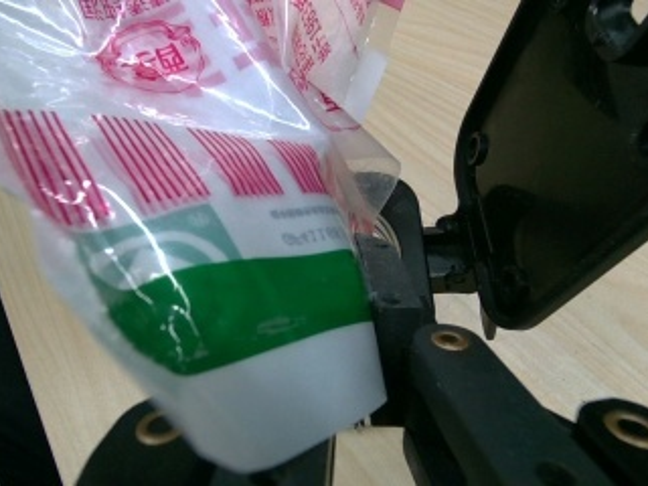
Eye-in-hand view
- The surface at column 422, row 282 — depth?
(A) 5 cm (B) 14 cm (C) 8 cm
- (B)
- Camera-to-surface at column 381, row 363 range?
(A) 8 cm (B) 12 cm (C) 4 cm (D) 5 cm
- (A)
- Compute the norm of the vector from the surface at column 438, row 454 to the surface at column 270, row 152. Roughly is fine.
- 6 cm
